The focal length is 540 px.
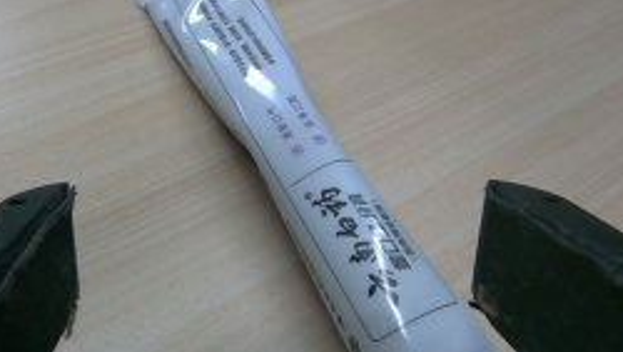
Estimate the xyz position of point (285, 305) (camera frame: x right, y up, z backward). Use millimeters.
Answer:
(-8, -35, -148)

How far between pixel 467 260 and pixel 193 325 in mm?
84

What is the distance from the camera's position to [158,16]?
201 millimetres

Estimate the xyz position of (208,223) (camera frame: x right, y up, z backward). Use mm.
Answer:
(-31, -14, -159)

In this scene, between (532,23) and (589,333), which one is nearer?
(589,333)

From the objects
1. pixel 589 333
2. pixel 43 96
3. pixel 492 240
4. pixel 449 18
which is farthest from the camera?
pixel 449 18

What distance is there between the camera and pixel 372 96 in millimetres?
207

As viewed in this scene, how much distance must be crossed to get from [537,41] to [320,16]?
0.097m

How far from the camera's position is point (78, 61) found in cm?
18.9

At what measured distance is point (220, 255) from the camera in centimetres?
15.3

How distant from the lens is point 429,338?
0.392 feet

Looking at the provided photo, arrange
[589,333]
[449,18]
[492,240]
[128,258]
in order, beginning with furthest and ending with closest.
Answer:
[449,18] → [128,258] → [492,240] → [589,333]

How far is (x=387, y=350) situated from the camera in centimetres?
12.0

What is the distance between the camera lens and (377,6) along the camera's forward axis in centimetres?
24.4

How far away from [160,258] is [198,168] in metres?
0.034

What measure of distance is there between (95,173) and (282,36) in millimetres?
76

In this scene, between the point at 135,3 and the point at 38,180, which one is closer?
the point at 38,180

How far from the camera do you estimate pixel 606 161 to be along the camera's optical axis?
211 millimetres

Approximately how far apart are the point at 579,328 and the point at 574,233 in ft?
0.042

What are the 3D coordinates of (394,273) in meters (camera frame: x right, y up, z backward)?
(0.018, -0.022, -0.126)

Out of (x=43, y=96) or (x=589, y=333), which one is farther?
(x=43, y=96)

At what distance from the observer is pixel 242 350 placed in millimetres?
138
